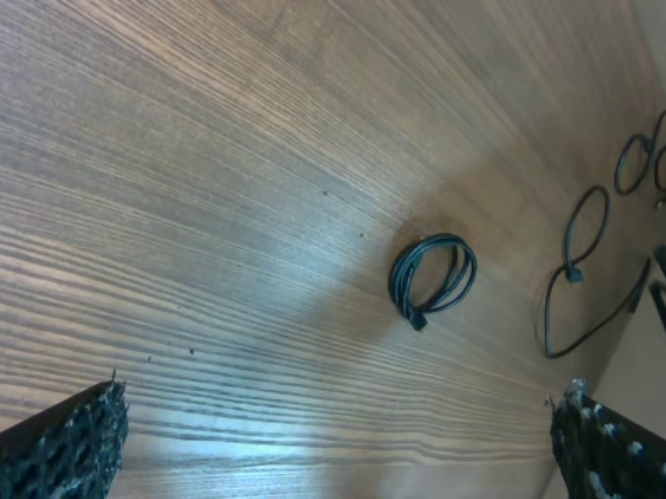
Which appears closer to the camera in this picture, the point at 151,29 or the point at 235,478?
the point at 151,29

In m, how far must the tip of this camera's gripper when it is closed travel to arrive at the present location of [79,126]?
0.235

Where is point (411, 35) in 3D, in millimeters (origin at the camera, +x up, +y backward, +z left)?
(175, -365, -64)

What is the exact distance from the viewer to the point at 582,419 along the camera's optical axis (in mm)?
84

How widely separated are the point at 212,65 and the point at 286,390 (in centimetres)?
27.1

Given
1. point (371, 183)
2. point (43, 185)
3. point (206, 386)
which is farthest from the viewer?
point (371, 183)

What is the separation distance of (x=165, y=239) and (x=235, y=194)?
0.182 feet

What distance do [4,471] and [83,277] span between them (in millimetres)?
239

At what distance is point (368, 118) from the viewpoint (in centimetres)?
36.5

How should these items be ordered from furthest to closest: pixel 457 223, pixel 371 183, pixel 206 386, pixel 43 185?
pixel 457 223 > pixel 371 183 > pixel 206 386 > pixel 43 185

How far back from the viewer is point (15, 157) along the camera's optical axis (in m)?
0.240

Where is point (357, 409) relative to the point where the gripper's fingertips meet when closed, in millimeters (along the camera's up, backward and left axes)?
(-134, -375, -24)

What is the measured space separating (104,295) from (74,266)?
0.027m

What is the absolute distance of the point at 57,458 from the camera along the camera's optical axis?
7.4 cm

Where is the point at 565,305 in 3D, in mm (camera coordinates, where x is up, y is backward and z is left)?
(-89, -699, -368)

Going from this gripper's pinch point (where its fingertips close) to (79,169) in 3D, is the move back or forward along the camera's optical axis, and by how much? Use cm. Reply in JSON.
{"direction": "forward", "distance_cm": 16.4}

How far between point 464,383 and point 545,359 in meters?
0.215

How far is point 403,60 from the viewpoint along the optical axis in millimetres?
368

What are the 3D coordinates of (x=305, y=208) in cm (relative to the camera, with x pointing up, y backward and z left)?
(3.2, -35.7, 2.1)

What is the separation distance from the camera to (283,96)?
0.318 m

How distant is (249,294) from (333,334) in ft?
0.340

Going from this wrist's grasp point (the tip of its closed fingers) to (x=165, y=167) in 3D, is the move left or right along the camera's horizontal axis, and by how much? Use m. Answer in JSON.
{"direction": "left", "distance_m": 0.107}

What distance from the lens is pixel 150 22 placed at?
257 millimetres

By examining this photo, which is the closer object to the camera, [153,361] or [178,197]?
[178,197]

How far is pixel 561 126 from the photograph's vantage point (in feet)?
1.761

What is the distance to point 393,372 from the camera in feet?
1.601

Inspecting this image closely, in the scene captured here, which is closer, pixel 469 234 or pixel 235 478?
pixel 235 478
